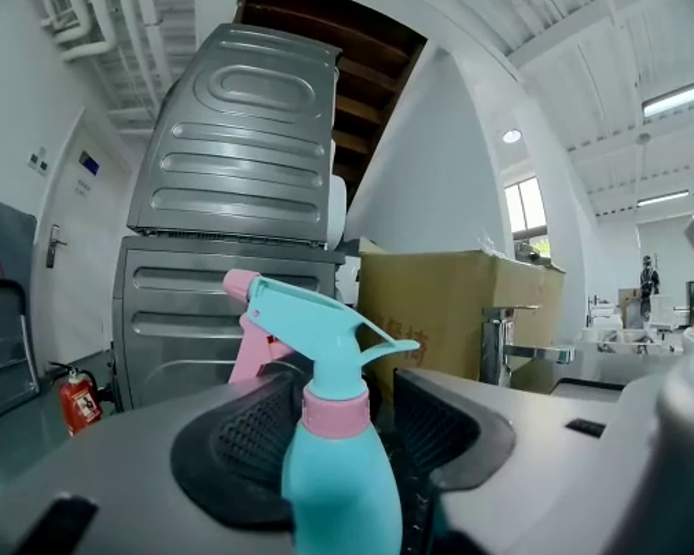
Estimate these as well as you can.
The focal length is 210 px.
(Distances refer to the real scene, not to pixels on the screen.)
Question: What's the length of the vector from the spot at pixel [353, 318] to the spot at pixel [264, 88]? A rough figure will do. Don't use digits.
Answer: Sixty-nine centimetres

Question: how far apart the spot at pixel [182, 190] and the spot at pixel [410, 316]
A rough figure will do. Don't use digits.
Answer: Sixty-two centimetres

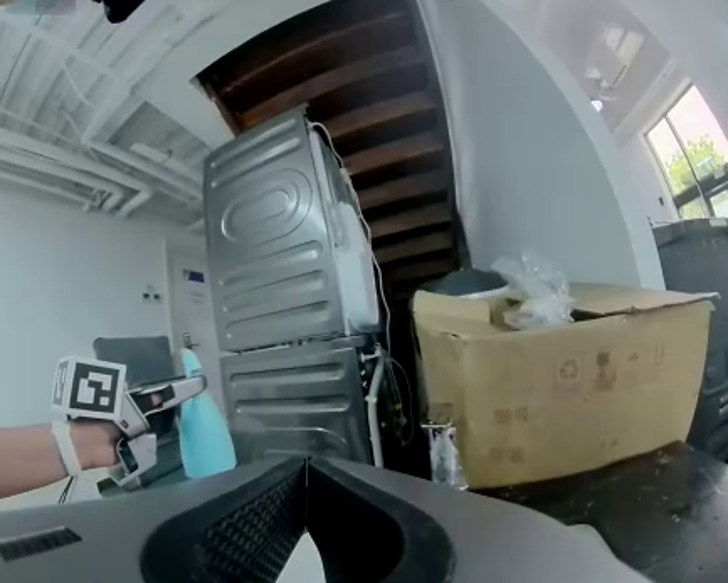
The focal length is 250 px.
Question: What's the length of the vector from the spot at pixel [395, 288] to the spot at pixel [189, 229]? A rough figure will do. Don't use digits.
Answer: Two hundred twenty-seven centimetres

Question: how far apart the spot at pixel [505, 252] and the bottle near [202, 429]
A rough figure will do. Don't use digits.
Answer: One hundred sixty-nine centimetres

